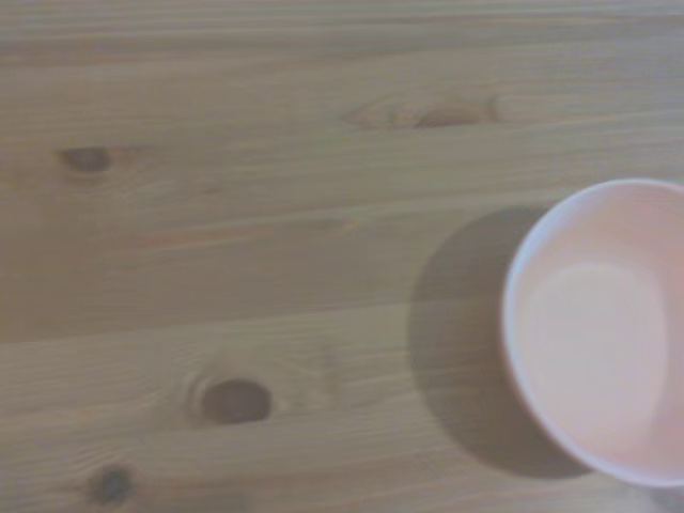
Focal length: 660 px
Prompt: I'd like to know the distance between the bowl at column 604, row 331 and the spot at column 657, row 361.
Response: 1.1 inches.

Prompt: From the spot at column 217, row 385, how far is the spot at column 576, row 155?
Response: 8.7 inches.

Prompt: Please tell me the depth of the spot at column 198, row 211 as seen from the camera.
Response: 12.7 inches.

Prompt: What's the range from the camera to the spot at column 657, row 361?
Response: 12.7 inches.

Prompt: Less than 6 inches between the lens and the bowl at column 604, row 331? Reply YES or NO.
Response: NO.

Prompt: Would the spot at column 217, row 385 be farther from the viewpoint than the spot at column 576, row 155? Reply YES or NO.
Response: NO.

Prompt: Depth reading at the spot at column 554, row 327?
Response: 12.7 inches.

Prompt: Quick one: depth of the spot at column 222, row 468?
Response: 11.4 inches.

